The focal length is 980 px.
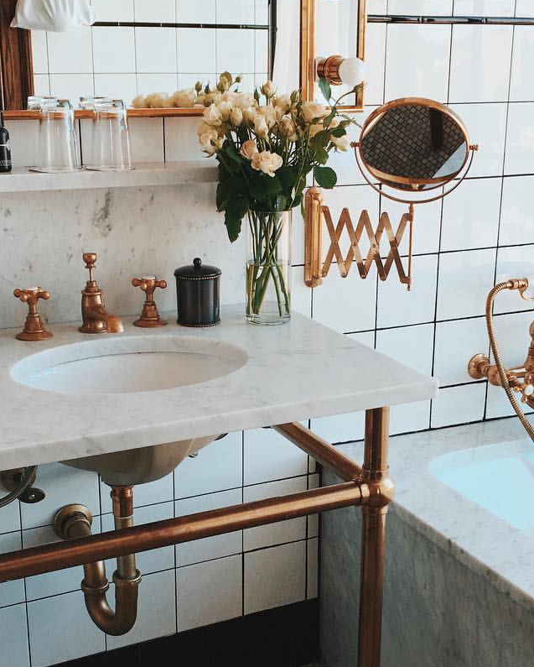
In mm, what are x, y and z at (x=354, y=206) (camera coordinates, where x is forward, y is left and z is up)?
(2075, -184, 265)

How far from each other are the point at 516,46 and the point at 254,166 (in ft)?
2.59

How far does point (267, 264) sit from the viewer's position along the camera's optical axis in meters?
1.82

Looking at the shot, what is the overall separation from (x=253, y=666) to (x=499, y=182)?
1230 mm

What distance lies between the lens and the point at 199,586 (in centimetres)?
213

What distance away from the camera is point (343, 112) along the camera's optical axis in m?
2.00

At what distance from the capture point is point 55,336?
177 cm

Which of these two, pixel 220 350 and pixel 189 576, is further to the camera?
pixel 189 576

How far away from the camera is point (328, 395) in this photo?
1458 millimetres

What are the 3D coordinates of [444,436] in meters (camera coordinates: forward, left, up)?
(2.23, -0.41, -0.24)

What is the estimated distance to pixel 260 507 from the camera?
152cm

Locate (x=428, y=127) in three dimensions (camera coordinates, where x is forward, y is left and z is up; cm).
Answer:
(202, -33, 42)

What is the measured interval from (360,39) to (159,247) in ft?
1.87

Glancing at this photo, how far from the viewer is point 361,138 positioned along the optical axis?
6.58 ft

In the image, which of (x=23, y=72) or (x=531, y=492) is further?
(x=531, y=492)

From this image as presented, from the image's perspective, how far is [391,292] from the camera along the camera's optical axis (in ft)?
7.09

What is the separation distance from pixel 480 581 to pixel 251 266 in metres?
0.70

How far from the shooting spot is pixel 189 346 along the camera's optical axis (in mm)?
1765

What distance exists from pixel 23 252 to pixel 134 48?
1.37 ft

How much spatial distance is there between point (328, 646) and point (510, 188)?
1.13 m

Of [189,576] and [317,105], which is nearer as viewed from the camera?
[317,105]
